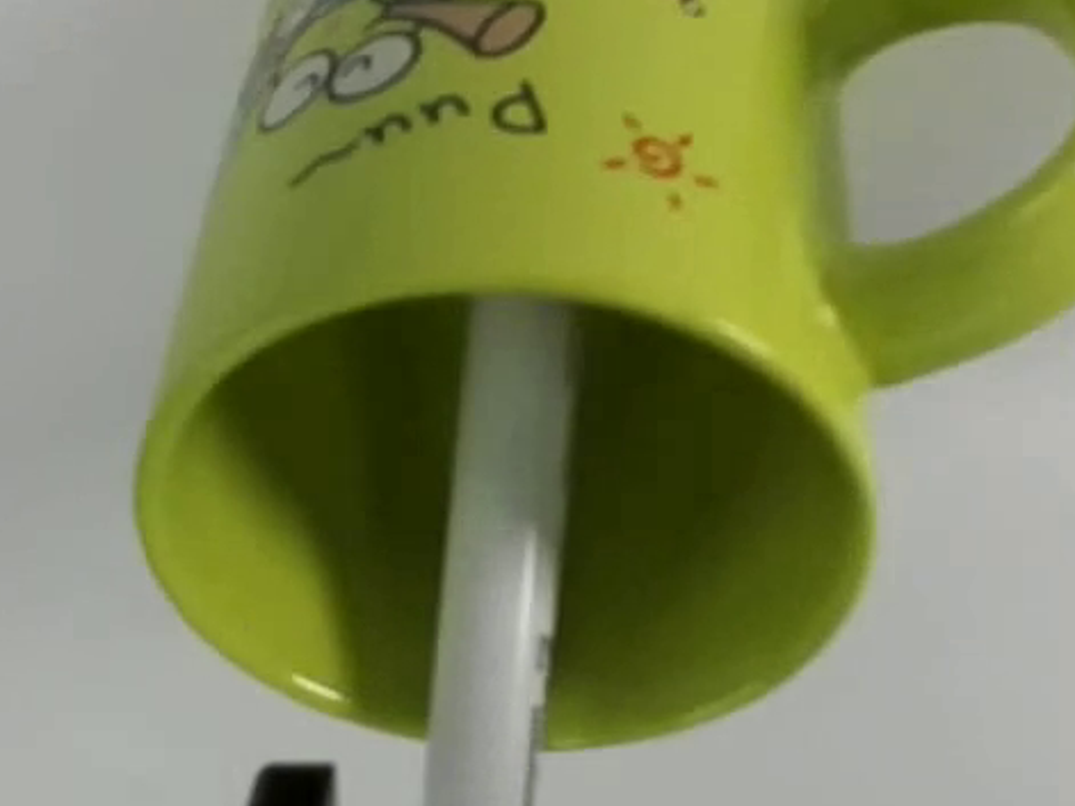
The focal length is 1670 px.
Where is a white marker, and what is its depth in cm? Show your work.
Position in the image: (498, 622)
Endpoints: (442, 607), (556, 618)
Size in pixels = √((556 - 442)² + (618 - 607)²) = 115 px
Actual size ≈ 1.4 cm
Distance from the camera = focal length × actual size / size in pixels = 1670 × 1.4 / 115 = 20.3 cm
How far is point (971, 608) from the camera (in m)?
0.354
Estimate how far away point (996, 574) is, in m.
0.343
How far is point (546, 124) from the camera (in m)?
0.179
